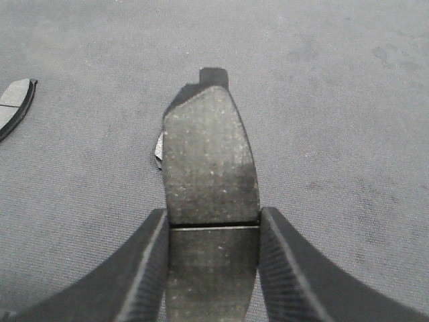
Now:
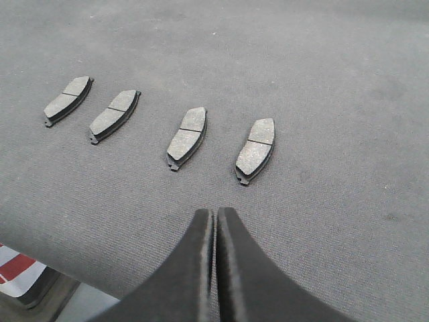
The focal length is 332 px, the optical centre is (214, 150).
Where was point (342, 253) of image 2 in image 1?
hidden
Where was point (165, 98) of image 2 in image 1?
[67, 85]
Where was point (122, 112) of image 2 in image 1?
[16, 108]
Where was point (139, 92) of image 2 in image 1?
[34, 81]
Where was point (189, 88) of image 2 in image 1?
[94, 69]
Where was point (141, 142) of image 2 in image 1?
[44, 141]
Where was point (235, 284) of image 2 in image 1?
on the gripper
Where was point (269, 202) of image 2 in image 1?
hidden
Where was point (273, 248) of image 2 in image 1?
hidden
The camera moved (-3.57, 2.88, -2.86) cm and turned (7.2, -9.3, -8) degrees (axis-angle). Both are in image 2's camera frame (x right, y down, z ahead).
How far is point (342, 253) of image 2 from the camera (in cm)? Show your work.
Same point in image 1: hidden, so can't triangulate
Estimated depth ≈ 33.7 cm
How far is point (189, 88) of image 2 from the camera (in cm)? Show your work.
Same point in image 1: (94, 69)
Lens distortion: small
Corrected for the turn = (94, 69) rotated by (-7.2, 9.3, 8) degrees = (163, 103)
Disparity in x = 163 - 189 = -26 px
Pixels from centre = 163 - 214 = -51 px
Depth = (focal length × move right - pixels from centre × move ahead) / disparity = (332 × (-3.57) - (-51) × (-2.86)) / (-26) = (-1185.24 - 145.86) / (-26) = -1331.1 / (-26) = 51.2 cm
